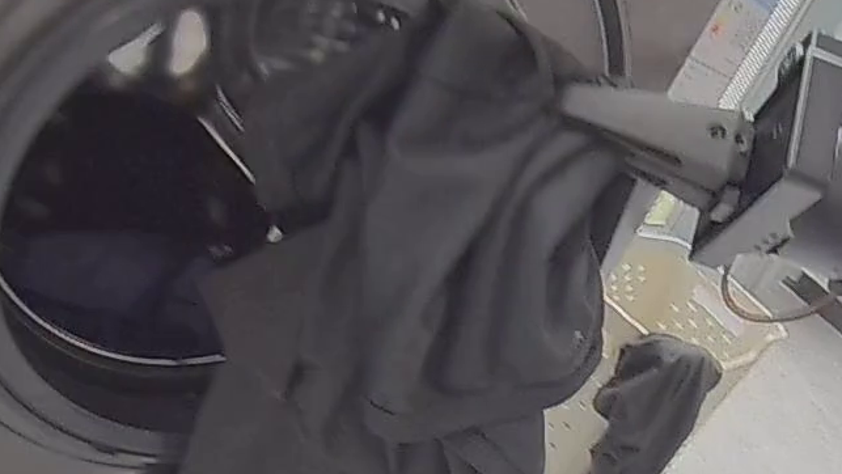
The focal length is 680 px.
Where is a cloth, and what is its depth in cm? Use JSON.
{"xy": [401, 341], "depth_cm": 24.0}
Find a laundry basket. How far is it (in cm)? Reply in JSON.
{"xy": [654, 292], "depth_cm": 110.5}
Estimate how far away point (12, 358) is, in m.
0.291
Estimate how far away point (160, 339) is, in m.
0.450
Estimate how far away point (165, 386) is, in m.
0.435
